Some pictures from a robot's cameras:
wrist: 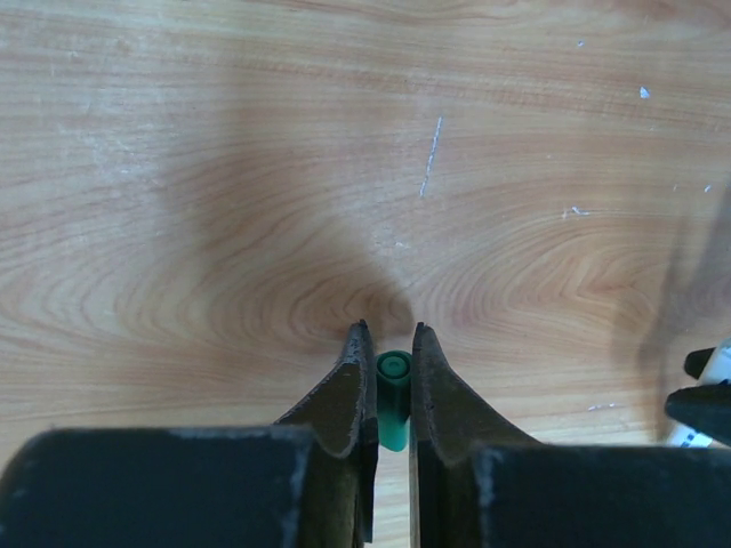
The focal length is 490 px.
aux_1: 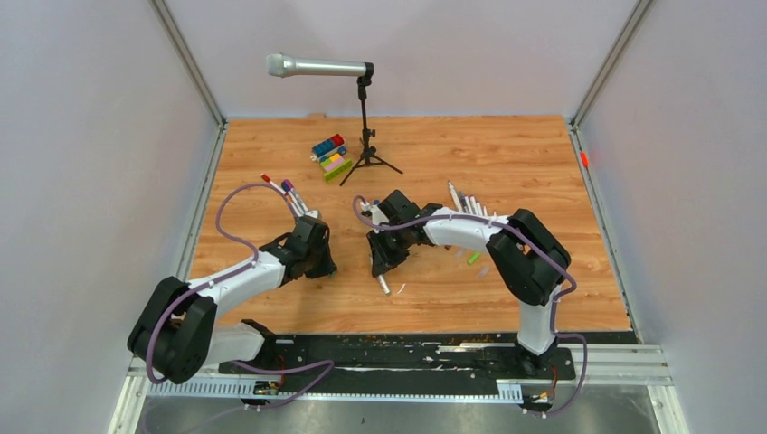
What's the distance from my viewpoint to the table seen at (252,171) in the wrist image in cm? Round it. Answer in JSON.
{"result_cm": 13}
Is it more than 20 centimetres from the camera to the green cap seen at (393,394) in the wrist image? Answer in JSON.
{"result": false}
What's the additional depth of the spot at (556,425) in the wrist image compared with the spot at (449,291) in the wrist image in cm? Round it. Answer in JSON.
{"result_cm": 4}
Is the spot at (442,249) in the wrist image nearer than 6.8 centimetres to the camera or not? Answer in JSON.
{"result": false}
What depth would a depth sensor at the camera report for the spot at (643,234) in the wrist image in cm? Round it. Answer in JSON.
{"result_cm": 16}
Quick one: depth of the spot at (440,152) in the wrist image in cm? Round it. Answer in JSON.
{"result_cm": 14}
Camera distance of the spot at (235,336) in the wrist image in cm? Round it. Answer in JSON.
{"result_cm": 14}
